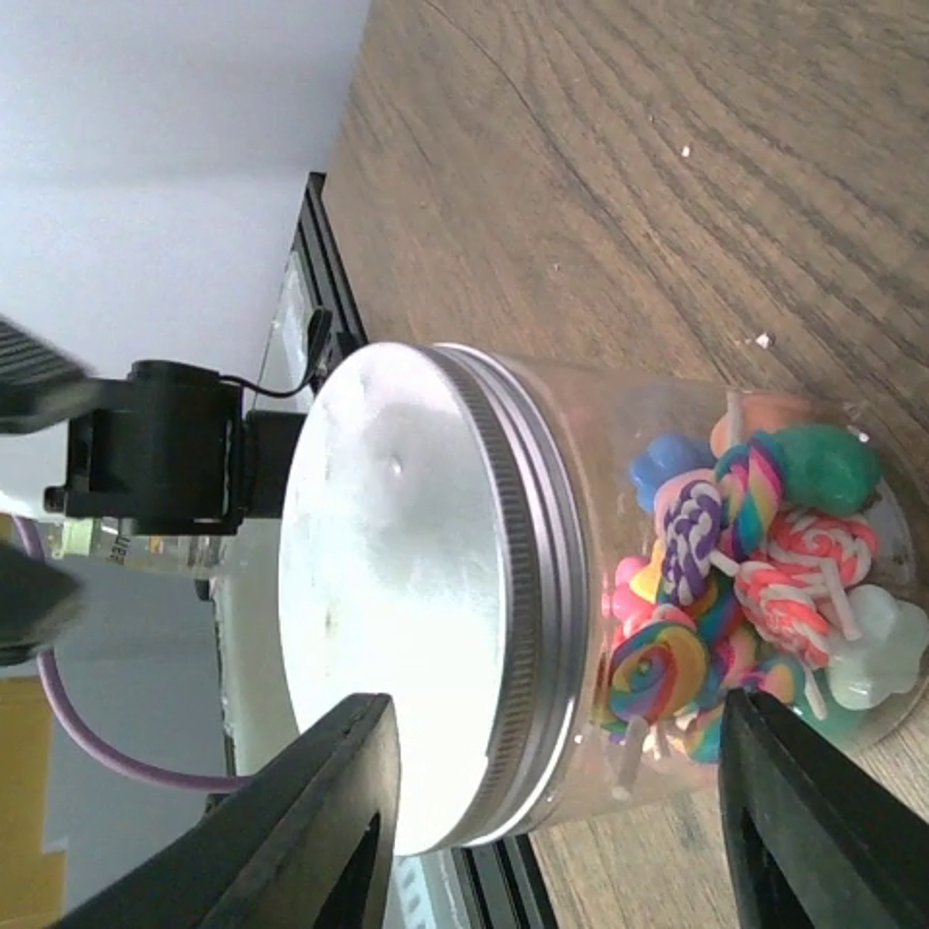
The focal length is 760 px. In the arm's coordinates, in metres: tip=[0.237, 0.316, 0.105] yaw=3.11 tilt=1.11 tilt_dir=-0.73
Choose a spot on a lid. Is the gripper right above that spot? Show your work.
Lid: at (430, 550)
Going straight down, the gripper lands at: (669, 724)
Error right in the image ≈ -0.020 m
Error up in the image ≈ 0.024 m
Image right, in the arm's axes = (cos(yaw), sin(yaw)) = (cos(3.11), sin(3.11)) = (-1.000, 0.032)
Image up, in the arm's axes = (-sin(yaw), cos(yaw)) = (-0.032, -1.000)
Move = error right · image right + error up · image up = -0.020 · (-1.000, 0.032) + 0.024 · (-0.032, -1.000) = (0.019, -0.025) m
New position = tip + move = (0.237, 0.316) + (0.019, -0.025) = (0.256, 0.291) m
Length of the move = √(0.019² + (-0.025)²) = 0.031 m
Lined up (within 0.02 m)? 0.031 ≥ 0.02, so no
